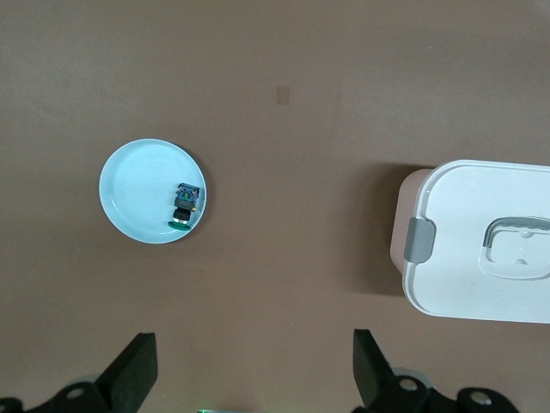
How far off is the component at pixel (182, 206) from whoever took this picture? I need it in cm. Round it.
About 58 centimeters

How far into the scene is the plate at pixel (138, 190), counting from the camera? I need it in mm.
About 595 millimeters

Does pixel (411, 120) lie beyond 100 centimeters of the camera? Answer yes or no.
No

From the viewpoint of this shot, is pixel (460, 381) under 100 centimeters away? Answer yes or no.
Yes

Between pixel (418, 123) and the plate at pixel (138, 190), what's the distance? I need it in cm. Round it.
About 52 centimeters

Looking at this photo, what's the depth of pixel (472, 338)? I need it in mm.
About 684 millimeters

